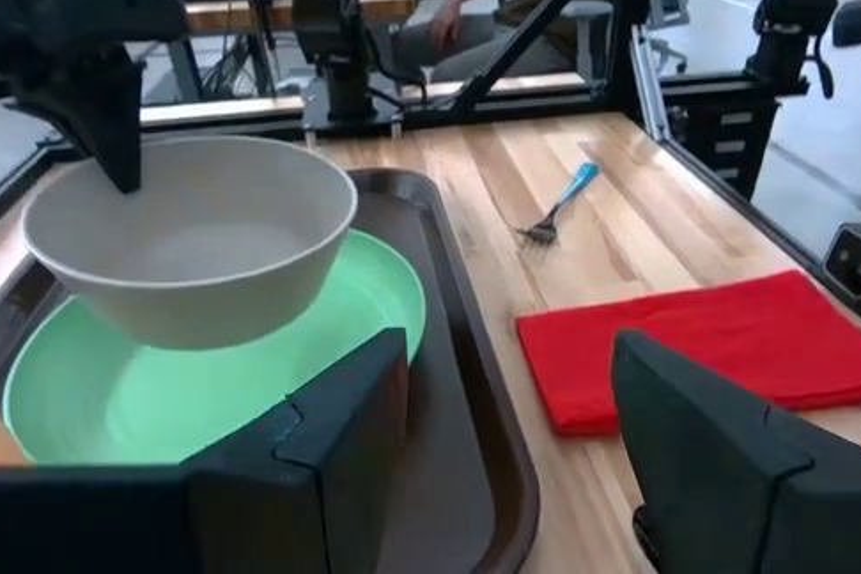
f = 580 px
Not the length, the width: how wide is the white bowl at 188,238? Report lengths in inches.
It measures about 6.0 inches.
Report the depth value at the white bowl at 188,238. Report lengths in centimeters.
Maybe 37.0 centimeters.
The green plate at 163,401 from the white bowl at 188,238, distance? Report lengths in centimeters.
About 10.6 centimeters, straight-line.
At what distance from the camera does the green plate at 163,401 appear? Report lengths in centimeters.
Approximately 36.8 centimeters.
